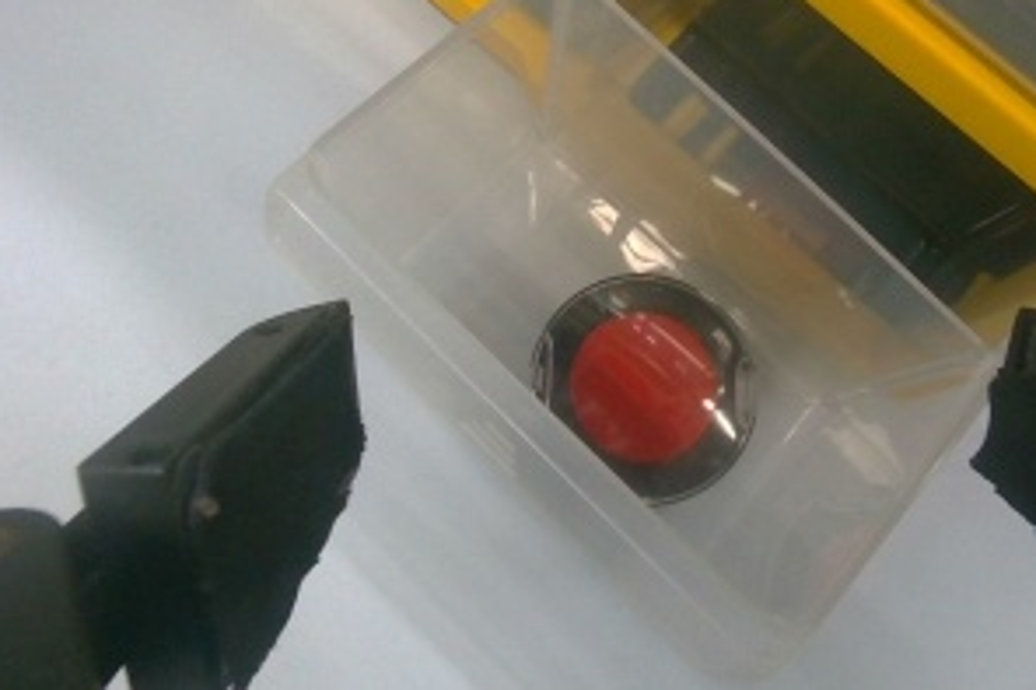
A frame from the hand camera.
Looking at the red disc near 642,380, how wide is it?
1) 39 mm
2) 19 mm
1)

